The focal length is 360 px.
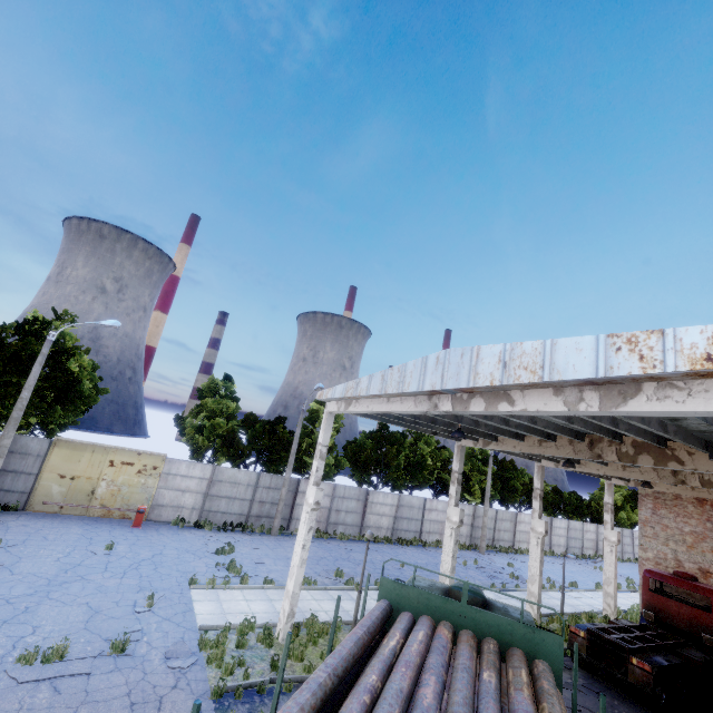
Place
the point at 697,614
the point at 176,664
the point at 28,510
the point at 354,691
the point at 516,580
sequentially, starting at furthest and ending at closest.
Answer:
the point at 516,580
the point at 28,510
the point at 697,614
the point at 176,664
the point at 354,691

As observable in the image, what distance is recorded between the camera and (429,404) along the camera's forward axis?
868 centimetres

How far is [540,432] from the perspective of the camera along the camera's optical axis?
12.5 meters

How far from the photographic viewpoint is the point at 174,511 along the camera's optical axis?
2209 cm

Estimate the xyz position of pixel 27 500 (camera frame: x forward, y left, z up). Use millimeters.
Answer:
(18875, 17430, -7638)

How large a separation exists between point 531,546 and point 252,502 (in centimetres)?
1720

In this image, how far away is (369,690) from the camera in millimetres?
4332

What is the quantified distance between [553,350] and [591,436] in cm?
814

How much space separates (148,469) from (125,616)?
11871mm

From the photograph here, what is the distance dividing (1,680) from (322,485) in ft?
65.5

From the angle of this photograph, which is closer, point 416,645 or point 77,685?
point 416,645

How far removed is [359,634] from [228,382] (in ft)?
117

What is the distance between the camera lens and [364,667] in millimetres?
5398

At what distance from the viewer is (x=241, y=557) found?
18531mm

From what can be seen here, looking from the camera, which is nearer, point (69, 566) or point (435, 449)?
point (69, 566)

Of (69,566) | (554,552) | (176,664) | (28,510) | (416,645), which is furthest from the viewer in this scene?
(554,552)

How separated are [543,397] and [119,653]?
40.6ft

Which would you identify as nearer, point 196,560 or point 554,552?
point 196,560

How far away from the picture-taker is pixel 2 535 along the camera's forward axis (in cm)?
1537

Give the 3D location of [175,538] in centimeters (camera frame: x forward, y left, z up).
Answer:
(1936, 983, -989)

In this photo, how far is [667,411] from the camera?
4.62 m

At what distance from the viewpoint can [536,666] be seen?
570 centimetres

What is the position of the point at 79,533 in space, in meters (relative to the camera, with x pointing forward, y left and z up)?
(17.38, 13.49, -8.61)
